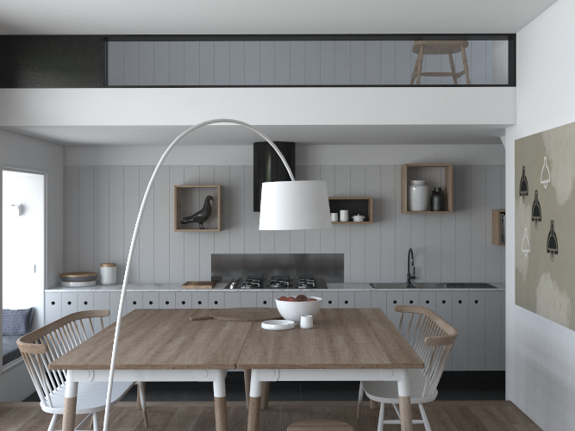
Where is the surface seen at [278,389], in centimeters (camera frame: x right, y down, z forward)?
(-8, 158, 697)

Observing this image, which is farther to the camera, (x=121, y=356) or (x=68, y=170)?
(x=68, y=170)

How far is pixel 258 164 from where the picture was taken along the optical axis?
290 inches

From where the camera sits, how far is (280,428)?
5.26m

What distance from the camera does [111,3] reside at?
4.91 m

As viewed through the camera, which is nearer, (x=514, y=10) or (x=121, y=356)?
(x=121, y=356)

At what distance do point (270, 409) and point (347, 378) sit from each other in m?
2.04

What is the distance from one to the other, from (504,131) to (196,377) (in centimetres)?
371

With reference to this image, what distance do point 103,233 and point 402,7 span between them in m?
4.09

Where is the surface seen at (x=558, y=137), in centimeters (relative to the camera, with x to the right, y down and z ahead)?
(167, -48, 468)

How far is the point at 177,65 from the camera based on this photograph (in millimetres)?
5892

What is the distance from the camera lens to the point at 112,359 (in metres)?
3.70

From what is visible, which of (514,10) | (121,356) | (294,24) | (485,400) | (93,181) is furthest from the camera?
(93,181)

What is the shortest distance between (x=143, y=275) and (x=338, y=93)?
3.09m

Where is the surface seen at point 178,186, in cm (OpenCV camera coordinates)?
(-106, -28, 744)

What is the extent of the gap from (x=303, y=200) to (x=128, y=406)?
8.00 ft

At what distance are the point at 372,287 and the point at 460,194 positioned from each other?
4.52ft

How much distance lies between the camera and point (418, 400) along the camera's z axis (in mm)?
4246

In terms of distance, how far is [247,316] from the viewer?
5263 mm

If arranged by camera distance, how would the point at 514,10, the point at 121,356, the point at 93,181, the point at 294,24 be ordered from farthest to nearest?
1. the point at 93,181
2. the point at 294,24
3. the point at 514,10
4. the point at 121,356

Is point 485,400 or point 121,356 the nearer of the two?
point 121,356

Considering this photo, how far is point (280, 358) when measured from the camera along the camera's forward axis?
12.9 feet

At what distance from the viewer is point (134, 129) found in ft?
20.2
